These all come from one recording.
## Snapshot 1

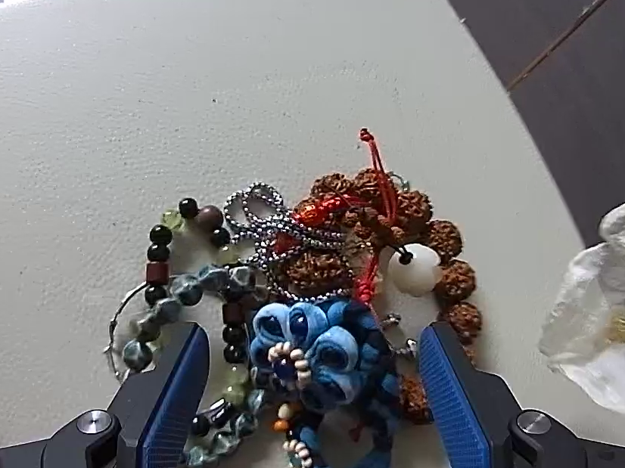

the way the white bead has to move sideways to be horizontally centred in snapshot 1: left.
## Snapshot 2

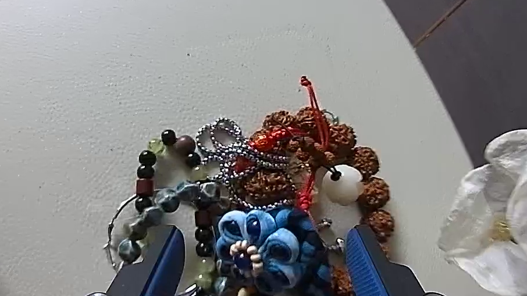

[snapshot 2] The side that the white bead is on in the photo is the right.
